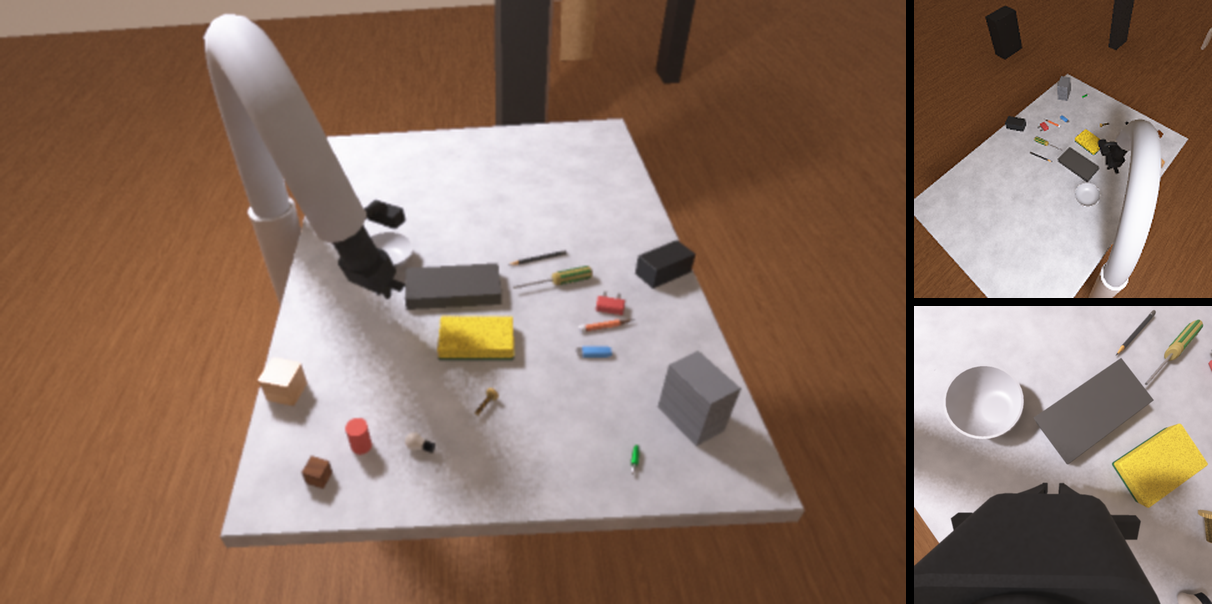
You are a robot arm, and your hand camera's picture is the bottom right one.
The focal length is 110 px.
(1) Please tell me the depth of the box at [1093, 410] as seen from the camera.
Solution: That's 15.1 centimetres.
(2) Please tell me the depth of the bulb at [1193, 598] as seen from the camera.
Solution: That's 15.3 centimetres.
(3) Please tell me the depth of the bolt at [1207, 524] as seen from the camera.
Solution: That's 16.4 centimetres.
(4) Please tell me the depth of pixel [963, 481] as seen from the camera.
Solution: That's 15.9 centimetres.
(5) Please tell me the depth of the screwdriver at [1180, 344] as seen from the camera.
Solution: That's 16.8 centimetres.
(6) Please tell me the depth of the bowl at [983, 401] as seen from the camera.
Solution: That's 16.5 centimetres.
